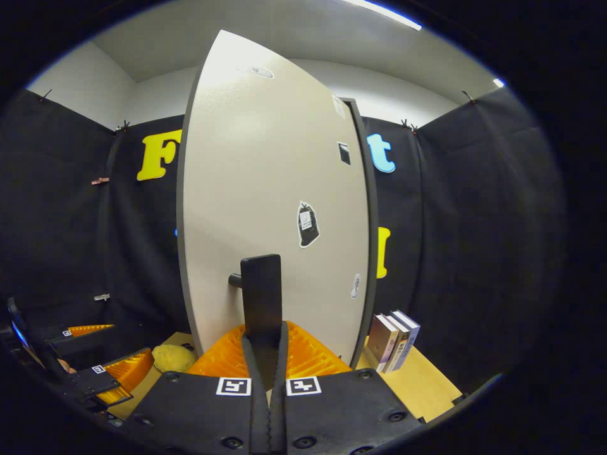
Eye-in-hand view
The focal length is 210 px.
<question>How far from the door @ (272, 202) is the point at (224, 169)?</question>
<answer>5.2 centimeters.</answer>
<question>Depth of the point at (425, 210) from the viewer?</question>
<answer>95.8 centimeters.</answer>
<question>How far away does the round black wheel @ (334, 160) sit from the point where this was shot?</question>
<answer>I don't see a round black wheel.</answer>
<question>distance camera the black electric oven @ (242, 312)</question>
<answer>This image doesn't seem to have a black electric oven in it.</answer>
